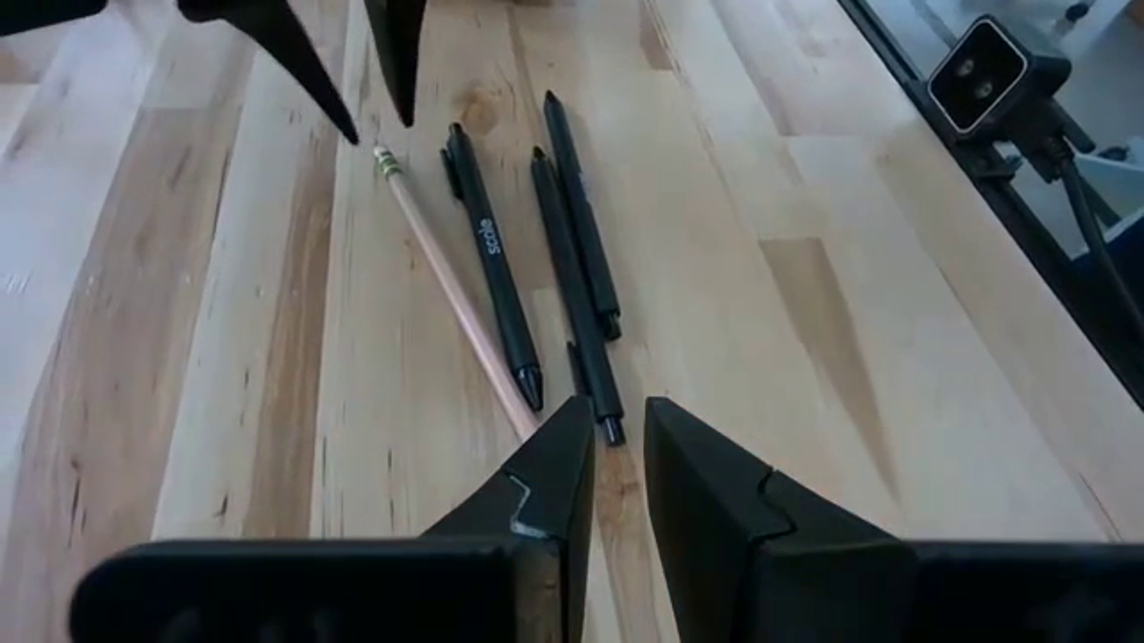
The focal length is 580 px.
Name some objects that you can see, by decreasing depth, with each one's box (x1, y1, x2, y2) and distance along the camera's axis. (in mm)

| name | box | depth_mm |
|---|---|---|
| black camera | [928, 14, 1071, 141] | 278 |
| black pen | [442, 123, 543, 411] | 251 |
| black pen | [543, 91, 622, 341] | 230 |
| black pen | [531, 148, 626, 447] | 203 |

